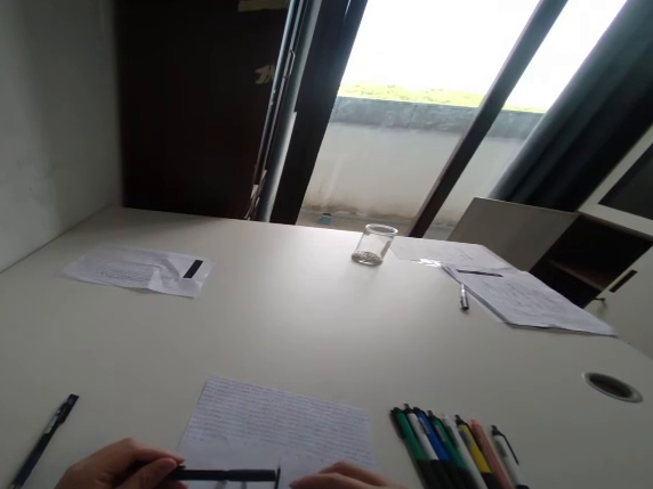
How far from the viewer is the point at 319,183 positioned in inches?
124.01

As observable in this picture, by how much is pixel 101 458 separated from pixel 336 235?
89.6cm

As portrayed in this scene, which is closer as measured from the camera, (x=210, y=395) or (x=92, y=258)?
(x=210, y=395)

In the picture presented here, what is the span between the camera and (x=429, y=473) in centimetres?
40.0

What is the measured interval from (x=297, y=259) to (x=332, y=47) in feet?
4.652

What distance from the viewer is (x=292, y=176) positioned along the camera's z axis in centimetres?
209.3

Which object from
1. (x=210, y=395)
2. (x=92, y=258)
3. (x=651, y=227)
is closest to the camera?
(x=210, y=395)

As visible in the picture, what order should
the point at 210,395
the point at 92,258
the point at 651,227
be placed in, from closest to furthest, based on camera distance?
the point at 210,395, the point at 92,258, the point at 651,227

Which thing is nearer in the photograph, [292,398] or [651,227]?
[292,398]

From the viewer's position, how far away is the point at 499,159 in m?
2.402

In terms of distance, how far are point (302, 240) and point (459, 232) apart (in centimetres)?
151.0

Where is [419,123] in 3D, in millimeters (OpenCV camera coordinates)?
(430, -805, 2137)

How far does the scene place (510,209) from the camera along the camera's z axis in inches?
85.92

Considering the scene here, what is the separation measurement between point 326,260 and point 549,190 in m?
1.585

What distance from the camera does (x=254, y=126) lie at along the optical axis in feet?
3.476

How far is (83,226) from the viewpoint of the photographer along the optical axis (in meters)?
0.865

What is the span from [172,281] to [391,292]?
1.605 ft

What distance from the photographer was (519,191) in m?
2.148

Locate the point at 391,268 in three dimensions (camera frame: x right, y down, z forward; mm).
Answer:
(151, 83, 968)

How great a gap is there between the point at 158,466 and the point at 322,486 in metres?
0.154

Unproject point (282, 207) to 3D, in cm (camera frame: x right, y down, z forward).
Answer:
(-26.3, -29.3, 216.7)

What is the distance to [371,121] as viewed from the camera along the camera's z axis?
6.949 feet
